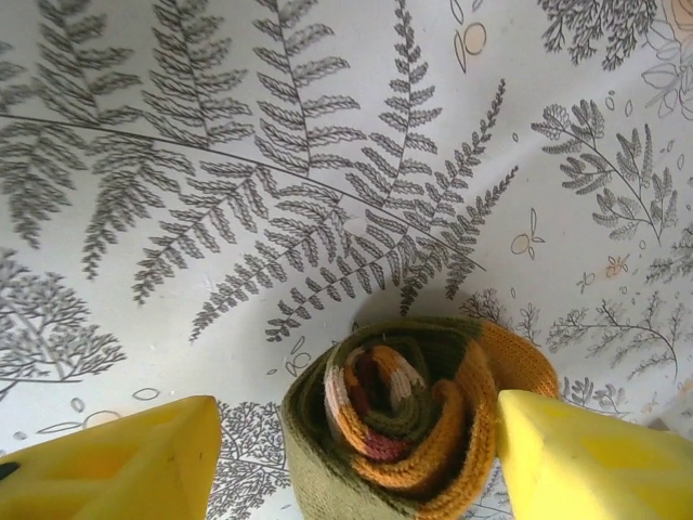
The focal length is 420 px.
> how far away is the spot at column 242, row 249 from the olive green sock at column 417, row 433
~6.3 cm
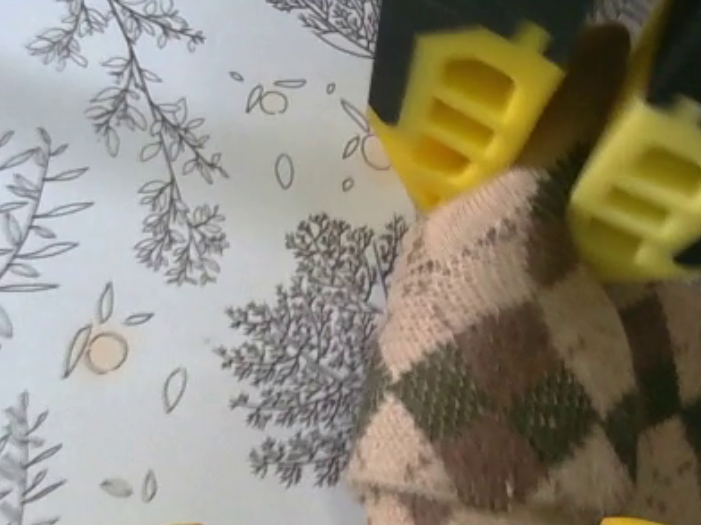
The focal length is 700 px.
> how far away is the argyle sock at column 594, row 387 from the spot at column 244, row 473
~6.6 cm
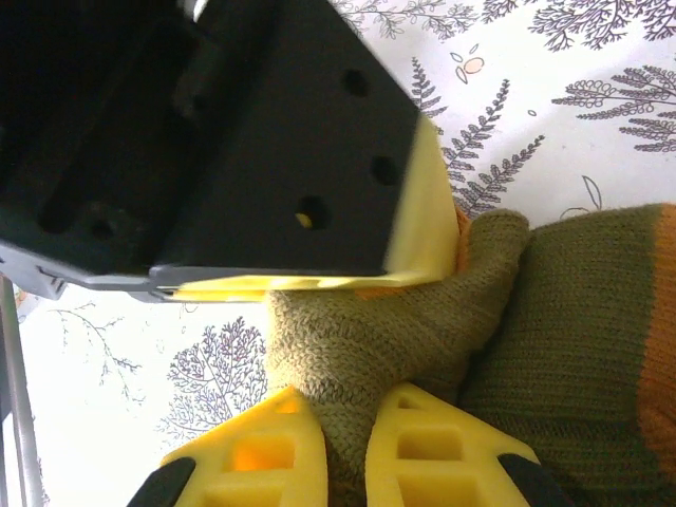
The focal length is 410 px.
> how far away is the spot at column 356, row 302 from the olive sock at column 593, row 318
~4.9 cm
